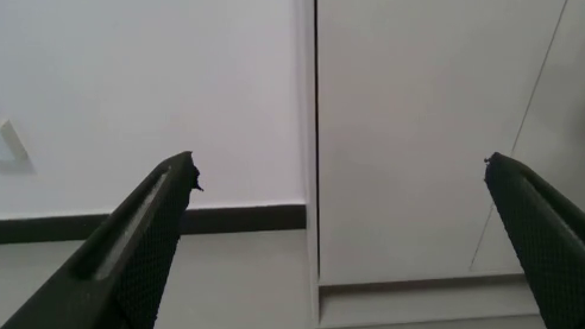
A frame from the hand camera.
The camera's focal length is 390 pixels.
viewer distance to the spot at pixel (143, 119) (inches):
23
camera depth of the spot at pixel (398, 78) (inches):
13
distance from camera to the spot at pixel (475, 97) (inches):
14
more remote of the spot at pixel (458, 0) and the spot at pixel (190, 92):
spot at pixel (190, 92)
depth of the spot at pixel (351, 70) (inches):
13
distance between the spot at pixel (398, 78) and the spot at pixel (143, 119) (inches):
16
